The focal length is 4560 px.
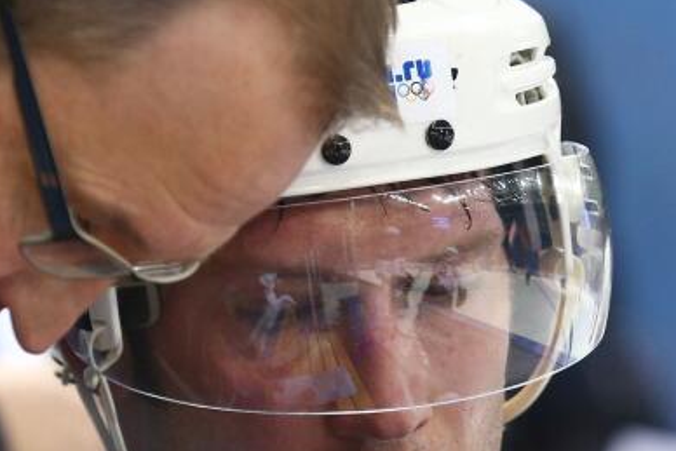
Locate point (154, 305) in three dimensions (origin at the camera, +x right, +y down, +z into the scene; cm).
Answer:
(-18, 8, 434)

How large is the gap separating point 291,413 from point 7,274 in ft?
1.57

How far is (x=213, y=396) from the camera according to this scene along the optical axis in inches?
169

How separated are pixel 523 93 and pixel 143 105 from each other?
891 millimetres

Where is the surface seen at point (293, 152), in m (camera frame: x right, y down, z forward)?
(-0.04, -0.06, 3.76)

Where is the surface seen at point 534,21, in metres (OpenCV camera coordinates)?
(0.19, -0.20, 4.49)

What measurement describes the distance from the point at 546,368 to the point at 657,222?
4.97m

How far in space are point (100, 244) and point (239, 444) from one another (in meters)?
0.65

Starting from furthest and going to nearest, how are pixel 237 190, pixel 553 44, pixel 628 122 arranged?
1. pixel 628 122
2. pixel 553 44
3. pixel 237 190

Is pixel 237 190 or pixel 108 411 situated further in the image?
pixel 108 411

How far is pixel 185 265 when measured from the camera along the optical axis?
13.1 feet

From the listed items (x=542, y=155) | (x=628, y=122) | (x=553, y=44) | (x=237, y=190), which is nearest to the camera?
(x=237, y=190)

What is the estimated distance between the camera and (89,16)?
3547mm

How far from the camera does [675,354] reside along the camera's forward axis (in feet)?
30.3

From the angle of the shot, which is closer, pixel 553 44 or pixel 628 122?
pixel 553 44

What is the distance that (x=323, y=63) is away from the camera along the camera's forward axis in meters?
3.66

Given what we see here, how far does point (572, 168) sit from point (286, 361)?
51cm

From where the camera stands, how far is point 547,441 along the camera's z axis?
24.6 ft

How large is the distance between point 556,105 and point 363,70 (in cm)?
84

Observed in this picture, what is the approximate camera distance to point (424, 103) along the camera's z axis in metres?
4.21

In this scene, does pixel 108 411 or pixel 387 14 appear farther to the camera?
pixel 108 411

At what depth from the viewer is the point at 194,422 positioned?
443 cm

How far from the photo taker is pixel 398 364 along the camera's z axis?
4.23 metres
